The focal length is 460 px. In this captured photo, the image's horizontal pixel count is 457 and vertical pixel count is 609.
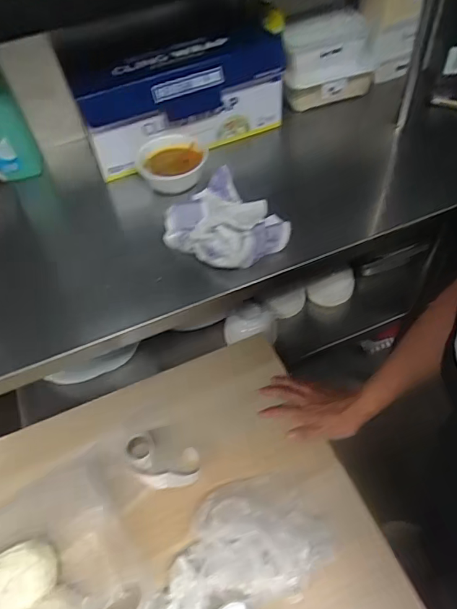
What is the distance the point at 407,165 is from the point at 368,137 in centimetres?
10.2

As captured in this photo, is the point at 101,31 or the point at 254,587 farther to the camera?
the point at 101,31

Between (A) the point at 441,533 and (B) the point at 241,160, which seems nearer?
(A) the point at 441,533

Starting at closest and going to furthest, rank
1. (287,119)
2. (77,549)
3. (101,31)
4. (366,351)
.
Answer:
(77,549) → (101,31) → (287,119) → (366,351)

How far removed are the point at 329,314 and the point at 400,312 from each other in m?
0.156

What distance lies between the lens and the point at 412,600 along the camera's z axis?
55.2 cm

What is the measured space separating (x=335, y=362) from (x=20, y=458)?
890mm

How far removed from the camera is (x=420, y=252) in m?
1.046

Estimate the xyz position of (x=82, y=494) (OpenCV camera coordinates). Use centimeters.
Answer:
(-20.2, 26.3, 63.1)

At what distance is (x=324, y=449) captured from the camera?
0.650 meters

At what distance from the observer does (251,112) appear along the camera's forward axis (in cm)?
82.0

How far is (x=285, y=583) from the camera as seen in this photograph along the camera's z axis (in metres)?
0.534

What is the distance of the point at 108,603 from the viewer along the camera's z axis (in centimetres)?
56.0

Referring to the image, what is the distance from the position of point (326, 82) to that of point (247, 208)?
337 mm

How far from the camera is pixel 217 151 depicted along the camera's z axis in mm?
841

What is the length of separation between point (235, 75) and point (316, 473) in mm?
638

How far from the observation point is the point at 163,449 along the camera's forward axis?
675mm

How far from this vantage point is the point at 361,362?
52.66 inches

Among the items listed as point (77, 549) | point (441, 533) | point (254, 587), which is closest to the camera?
point (254, 587)

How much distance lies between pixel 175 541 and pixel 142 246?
45.5 cm

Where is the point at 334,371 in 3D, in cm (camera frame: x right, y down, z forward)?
(31.0, 19.4, 132.8)

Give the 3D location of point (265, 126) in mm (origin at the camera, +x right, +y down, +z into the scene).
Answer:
(69, -334, 854)

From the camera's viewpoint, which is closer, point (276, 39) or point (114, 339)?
point (114, 339)
